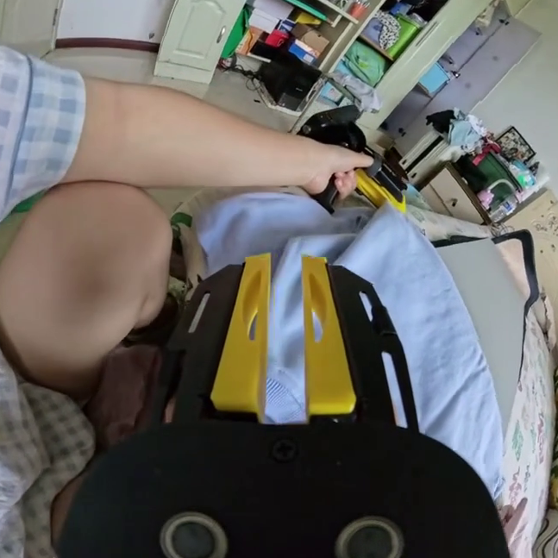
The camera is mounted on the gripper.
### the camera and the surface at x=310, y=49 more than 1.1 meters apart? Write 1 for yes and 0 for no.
1

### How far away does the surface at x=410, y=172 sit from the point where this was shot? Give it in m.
1.96 meters

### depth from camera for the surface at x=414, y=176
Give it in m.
1.94 meters

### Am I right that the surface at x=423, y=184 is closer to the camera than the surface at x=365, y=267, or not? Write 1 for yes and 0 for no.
0

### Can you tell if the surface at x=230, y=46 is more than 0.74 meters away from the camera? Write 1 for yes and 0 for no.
1

